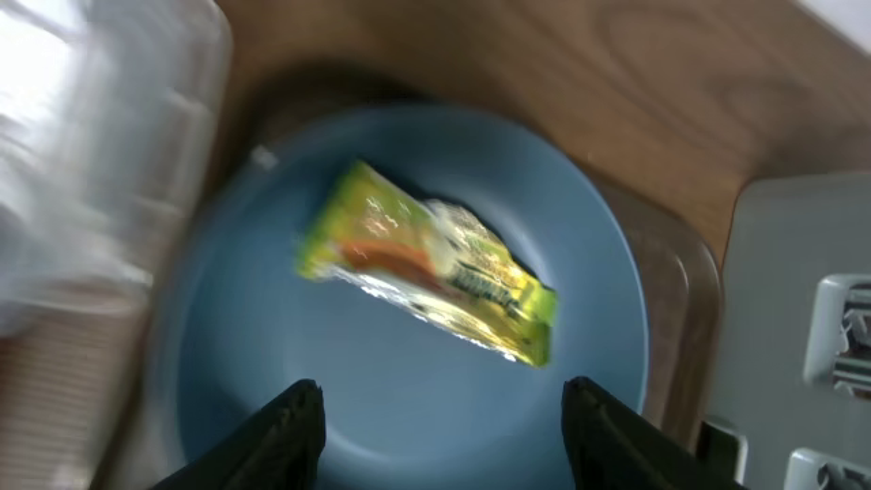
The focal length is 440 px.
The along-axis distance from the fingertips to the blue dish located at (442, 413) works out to 9.5 cm.
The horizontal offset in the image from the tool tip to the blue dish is 0.3 cm to the right.
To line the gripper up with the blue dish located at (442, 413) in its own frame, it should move 0.3 cm to the right and 10.4 cm down.
